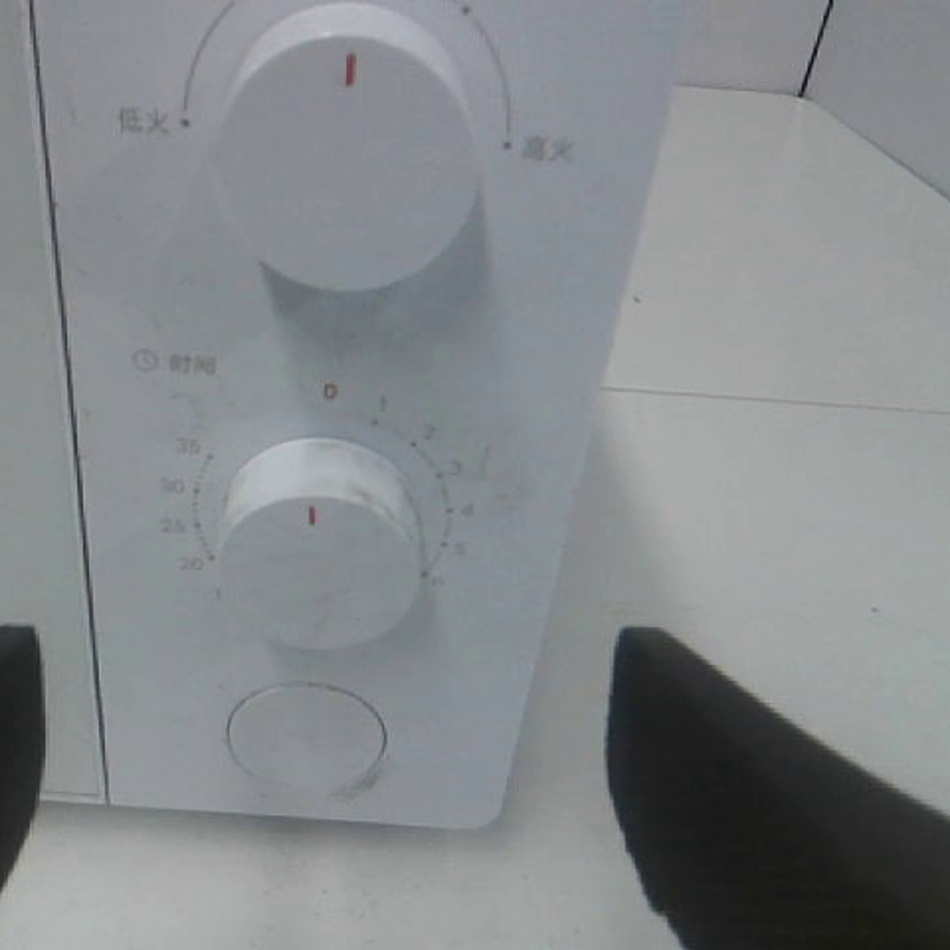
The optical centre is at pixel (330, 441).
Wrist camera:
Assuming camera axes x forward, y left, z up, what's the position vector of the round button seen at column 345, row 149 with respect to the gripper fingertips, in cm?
1.3, -0.2, 7.0

